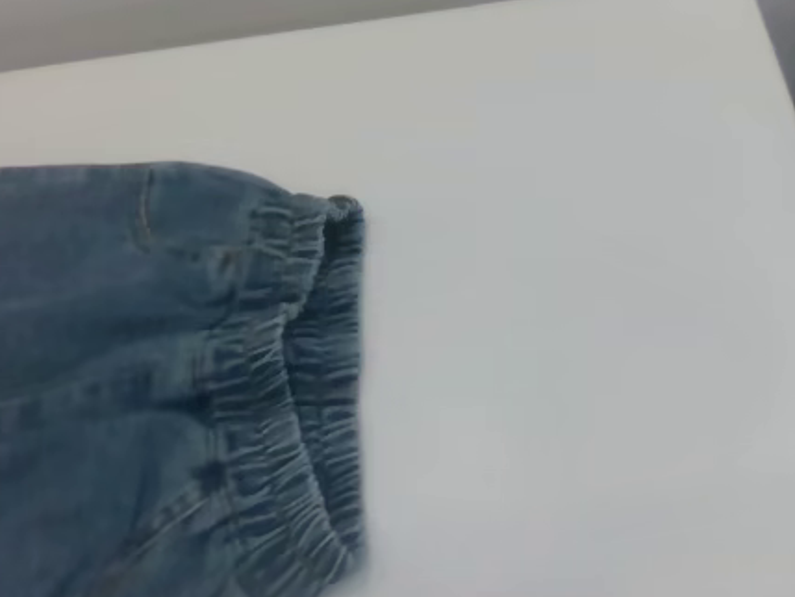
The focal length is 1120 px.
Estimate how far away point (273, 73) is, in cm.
67.7
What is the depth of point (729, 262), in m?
0.55
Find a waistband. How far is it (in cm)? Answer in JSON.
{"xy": [301, 408], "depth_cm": 52.6}
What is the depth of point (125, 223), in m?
0.61
